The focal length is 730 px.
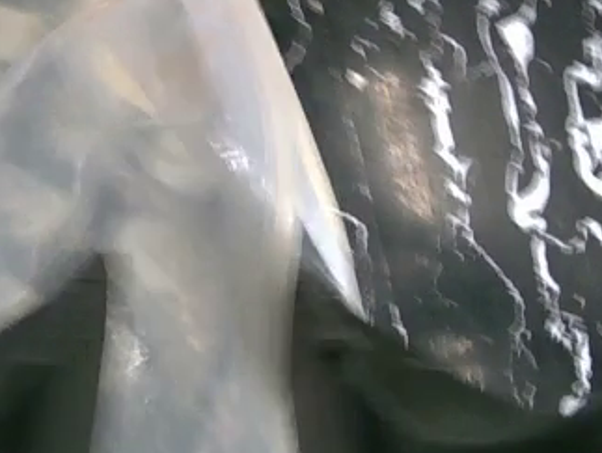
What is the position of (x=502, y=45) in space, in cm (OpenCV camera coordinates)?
(8.8, -8.1, 33.0)

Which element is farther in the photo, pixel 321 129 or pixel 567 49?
pixel 567 49

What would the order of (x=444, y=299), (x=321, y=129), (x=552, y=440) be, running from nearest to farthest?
(x=552, y=440), (x=321, y=129), (x=444, y=299)

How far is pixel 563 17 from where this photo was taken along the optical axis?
0.340m

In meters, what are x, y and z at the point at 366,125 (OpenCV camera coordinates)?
(0.027, -0.043, 0.311)

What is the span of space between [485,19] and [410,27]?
36 mm

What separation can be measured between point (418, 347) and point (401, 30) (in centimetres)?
13.8

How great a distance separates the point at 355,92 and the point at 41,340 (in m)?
0.230

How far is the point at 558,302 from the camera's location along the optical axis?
14.02 inches

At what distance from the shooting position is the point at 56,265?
0.883 feet

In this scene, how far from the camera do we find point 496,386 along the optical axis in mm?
349

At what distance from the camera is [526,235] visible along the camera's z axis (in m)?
0.346

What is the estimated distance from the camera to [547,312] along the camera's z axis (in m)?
0.354

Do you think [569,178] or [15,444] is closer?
[15,444]

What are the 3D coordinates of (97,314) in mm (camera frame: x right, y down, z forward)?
(-34, 14, 118)

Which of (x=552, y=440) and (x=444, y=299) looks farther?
(x=444, y=299)

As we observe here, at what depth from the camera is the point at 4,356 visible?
0.090 metres

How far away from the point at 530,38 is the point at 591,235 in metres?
0.097

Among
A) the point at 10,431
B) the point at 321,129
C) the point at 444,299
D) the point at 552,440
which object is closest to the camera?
the point at 552,440

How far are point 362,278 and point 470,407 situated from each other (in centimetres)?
23.3

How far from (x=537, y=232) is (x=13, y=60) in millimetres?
240

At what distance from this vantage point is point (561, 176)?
1.144 ft

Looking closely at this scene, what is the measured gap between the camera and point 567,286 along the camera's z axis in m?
0.357
